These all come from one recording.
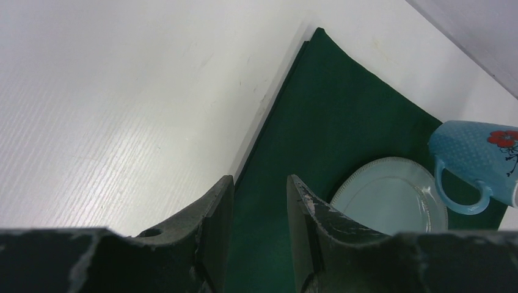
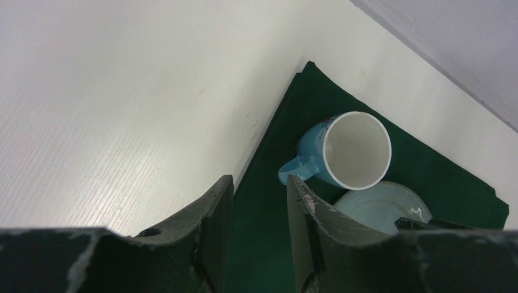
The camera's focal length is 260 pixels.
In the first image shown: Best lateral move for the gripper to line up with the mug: right.
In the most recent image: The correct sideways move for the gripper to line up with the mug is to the right.
